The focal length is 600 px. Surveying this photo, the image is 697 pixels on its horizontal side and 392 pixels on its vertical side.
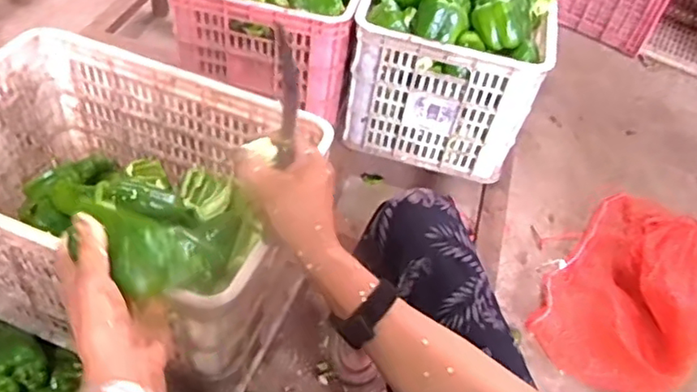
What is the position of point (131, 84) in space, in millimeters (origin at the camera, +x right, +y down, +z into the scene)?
(-338, -174, 916)

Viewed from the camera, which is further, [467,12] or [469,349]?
[467,12]

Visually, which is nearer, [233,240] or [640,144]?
[233,240]

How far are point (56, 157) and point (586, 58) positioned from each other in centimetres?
121.5

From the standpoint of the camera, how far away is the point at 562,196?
4.163 feet

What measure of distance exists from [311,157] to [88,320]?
0.230 m

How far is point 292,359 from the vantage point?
0.991 metres

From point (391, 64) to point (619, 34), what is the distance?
73.8 cm

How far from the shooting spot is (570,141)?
136.0 centimetres

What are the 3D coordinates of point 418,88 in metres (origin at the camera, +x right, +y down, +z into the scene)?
(0.123, -0.190, 1.067)

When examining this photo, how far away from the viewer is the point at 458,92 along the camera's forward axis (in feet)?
3.441

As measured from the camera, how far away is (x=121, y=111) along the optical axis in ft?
3.188

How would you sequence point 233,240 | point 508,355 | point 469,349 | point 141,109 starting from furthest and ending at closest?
point 141,109 → point 233,240 → point 508,355 → point 469,349

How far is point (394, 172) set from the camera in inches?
51.63

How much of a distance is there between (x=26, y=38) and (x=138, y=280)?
2.020 ft

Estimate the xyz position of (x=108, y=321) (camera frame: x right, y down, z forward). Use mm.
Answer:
(-170, 89, 415)

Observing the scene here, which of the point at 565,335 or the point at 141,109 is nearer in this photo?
the point at 141,109

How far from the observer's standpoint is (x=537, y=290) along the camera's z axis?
3.745 feet

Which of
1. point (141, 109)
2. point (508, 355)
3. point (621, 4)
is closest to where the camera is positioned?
point (508, 355)

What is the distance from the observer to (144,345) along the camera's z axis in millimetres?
432

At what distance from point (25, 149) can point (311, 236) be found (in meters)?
0.696

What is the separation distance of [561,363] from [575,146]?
52.0 centimetres

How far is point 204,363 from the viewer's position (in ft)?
2.420
